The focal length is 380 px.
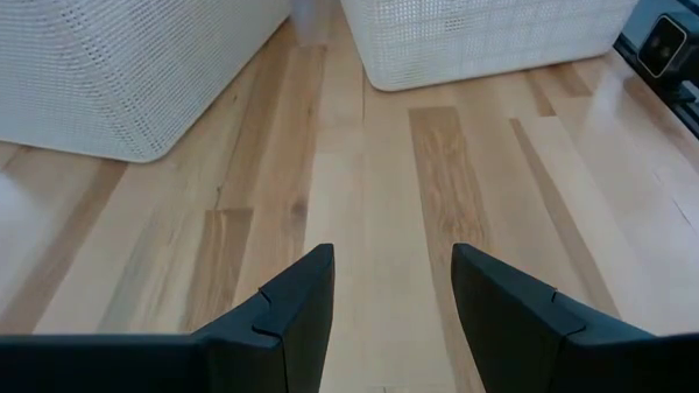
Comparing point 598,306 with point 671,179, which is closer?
point 598,306

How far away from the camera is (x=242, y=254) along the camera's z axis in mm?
268

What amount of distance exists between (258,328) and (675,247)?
11.02 inches

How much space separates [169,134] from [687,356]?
0.380 m

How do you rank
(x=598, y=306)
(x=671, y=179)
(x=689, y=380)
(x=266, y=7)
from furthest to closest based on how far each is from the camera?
1. (x=266, y=7)
2. (x=671, y=179)
3. (x=598, y=306)
4. (x=689, y=380)

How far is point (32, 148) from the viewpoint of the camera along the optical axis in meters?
0.381

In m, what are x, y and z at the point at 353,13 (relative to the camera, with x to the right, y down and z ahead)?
(0.004, -0.173, 0.356)

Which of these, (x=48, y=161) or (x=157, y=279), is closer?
(x=157, y=279)

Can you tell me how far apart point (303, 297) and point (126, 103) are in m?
0.294

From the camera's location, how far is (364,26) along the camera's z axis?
332 mm

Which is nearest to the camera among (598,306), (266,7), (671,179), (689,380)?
(689,380)

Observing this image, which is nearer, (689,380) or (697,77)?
(689,380)

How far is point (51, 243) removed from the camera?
0.294 meters

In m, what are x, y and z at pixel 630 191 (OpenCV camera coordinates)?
(0.203, -0.003, 0.266)

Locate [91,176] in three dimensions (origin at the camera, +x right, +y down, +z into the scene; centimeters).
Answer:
(-23.4, -1.8, 34.4)

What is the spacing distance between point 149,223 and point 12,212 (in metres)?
0.132

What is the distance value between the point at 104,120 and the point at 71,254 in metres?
0.108

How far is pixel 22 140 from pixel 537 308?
473 millimetres

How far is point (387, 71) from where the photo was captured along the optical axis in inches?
14.08

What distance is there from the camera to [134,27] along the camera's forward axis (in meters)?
0.286

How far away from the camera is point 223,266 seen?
0.263m

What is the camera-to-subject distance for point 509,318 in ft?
0.238

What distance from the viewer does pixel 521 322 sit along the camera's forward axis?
0.068 meters
